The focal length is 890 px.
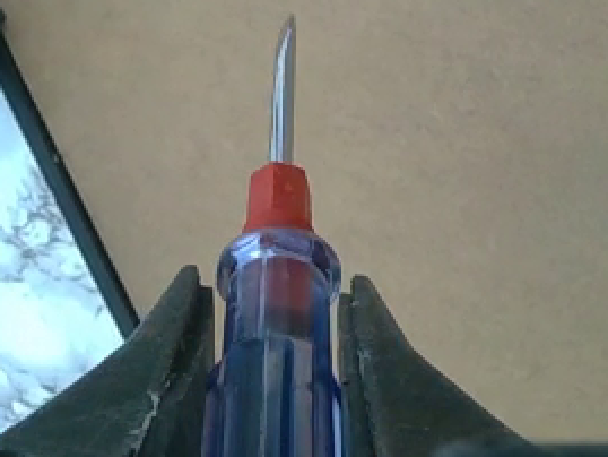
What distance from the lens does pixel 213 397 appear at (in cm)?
9.6

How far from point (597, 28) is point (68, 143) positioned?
0.255 meters

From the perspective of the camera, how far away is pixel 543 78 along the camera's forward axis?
241mm

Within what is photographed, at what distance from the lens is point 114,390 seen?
3.82 inches

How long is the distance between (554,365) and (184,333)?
0.187 meters

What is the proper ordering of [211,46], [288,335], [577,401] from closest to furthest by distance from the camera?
[288,335]
[577,401]
[211,46]

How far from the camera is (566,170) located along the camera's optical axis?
248mm

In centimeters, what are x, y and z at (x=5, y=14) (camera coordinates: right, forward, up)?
(-13.4, 39.6, 9.6)

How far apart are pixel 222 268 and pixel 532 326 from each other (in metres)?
0.160

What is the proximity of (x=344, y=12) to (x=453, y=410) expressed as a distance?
0.668 feet

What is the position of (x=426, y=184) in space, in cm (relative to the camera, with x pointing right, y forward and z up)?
(3.9, 28.1, 1.4)

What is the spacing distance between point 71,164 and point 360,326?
314 millimetres

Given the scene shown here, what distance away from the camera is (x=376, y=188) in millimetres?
296

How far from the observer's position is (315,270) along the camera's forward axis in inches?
5.53

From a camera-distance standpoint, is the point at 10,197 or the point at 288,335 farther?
the point at 10,197

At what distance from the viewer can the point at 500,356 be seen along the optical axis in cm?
29.0

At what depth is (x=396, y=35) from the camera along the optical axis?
0.874 feet

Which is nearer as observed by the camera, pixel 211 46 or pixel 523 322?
pixel 523 322

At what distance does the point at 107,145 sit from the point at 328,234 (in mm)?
120

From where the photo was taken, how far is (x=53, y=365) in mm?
520

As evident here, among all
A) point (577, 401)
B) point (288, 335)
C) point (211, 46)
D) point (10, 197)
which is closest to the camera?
point (288, 335)

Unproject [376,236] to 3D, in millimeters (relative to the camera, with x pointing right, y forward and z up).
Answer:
(25, 304, -2)

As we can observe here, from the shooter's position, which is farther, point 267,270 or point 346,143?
point 346,143
